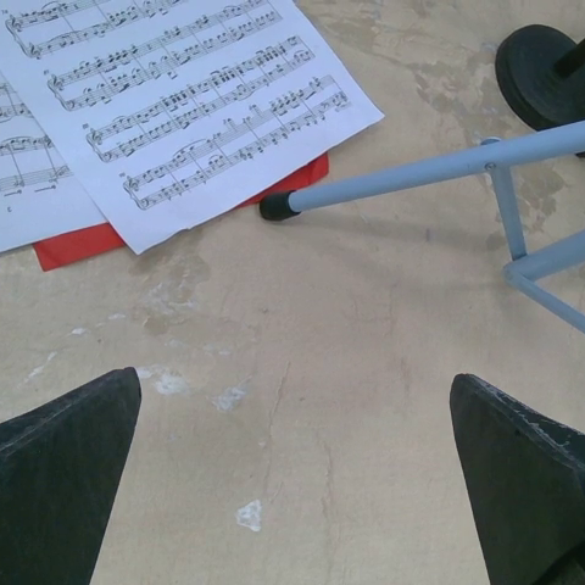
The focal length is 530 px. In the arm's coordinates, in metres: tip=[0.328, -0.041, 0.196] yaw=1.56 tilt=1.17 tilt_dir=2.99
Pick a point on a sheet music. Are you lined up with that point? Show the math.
Sheet music: pixel (189, 96)
Going straight down, the gripper lands at: (207, 422)
Gap right in the picture ≈ -0.028 m
Gap up in the picture ≈ 0.214 m
Picture right, in the arm's axes = (cos(yaw), sin(yaw)) = (cos(1.56), sin(1.56)) = (0.011, 1.000)
Picture up, in the arm's axes = (-sin(yaw), cos(yaw)) = (-1.000, 0.011)
Move = gap right × picture right + gap up × picture up = -0.028 × (0.011, 1.000) + 0.214 × (-1.000, 0.011) = (-0.214, -0.026) m
New position = tip + move = (0.328, -0.041) + (-0.214, -0.026) = (0.114, -0.067) m
Length of the move = √((-0.214)² + (-0.026)²) = 0.216 m
Lined up (within 0.02 m)? 0.216 ≥ 0.02, so no
